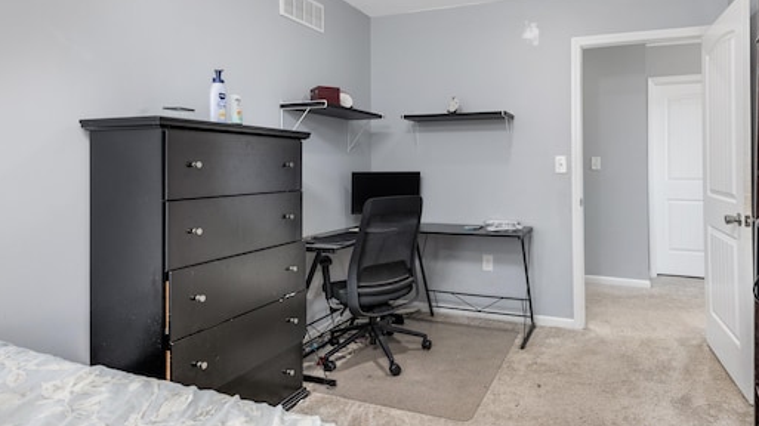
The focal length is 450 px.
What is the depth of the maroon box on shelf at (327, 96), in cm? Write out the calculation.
Opposite edges: (309, 92), (340, 96)
Physical span ~ 19.6 cm
Span in pixels = sqrt((340 - 309)**2 + (96 - 92)**2) = 31 px
Depth = focal length * physical span / span in pixels = 450 * 19.6 / 31 = 284.5 cm
